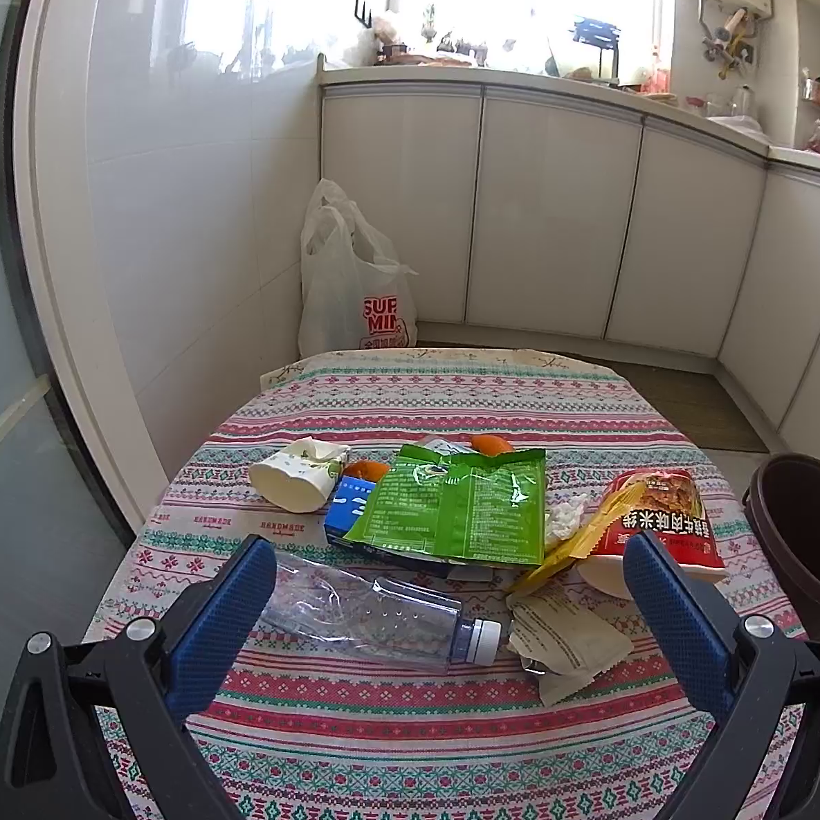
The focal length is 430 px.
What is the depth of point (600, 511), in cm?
24.6
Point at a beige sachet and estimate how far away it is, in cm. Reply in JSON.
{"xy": [569, 644], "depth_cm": 25.8}
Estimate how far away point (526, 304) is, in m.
1.11
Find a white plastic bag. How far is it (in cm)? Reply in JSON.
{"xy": [355, 281], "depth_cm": 88.5}
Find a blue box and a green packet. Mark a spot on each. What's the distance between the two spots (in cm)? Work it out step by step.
Blue box: pixel (348, 509), depth ≈ 32.5 cm
Green packet: pixel (459, 509), depth ≈ 30.9 cm
Difference in the image plane ≈ 8.7 cm
Depth difference = 32.5 - 30.9 = 1.6 cm
Distance = √(difference in the image plane² + depth difference²) = √(8.7² + 1.6²) = 8.8 cm
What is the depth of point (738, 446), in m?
0.92
